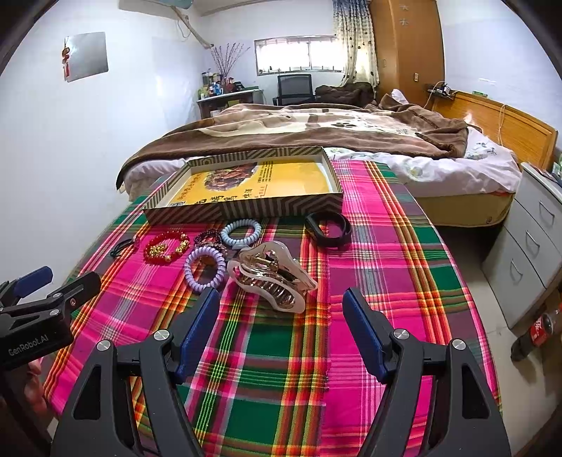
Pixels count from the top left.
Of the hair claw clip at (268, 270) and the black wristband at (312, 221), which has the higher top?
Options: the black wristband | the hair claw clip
the hair claw clip
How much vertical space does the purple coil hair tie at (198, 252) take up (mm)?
24 millimeters.
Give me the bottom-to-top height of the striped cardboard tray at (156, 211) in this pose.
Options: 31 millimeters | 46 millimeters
31 millimeters
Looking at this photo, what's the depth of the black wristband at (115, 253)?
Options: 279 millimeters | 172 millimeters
279 millimeters
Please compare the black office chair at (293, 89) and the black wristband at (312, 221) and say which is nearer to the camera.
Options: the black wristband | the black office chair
the black wristband
